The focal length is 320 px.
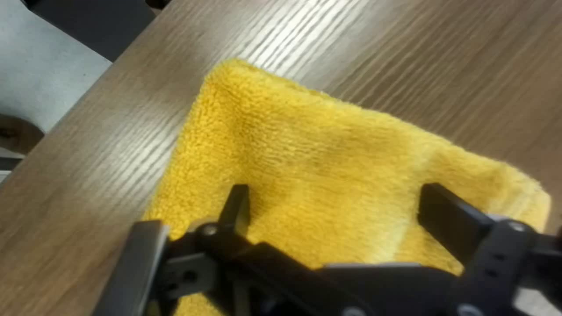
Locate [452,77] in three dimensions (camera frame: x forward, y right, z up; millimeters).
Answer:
(167, 89, 43)

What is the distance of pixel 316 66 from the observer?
0.549 ft

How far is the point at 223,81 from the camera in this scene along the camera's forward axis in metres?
0.150

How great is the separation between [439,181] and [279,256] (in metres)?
0.099

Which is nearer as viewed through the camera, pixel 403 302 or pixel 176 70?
pixel 403 302

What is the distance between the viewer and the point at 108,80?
166mm

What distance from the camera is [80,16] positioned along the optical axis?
29.6cm

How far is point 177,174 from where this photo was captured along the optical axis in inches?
5.99

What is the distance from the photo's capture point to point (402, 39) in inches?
6.63

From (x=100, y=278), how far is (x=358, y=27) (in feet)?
0.606

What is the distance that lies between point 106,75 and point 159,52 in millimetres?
29

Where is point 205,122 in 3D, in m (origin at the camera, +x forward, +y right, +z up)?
(0.151, -0.036, 0.017)

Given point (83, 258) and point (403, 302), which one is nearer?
point (403, 302)

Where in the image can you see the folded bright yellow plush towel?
(307, 175)

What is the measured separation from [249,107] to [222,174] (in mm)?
34

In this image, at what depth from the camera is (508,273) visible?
8.3cm

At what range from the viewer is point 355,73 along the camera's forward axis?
168mm
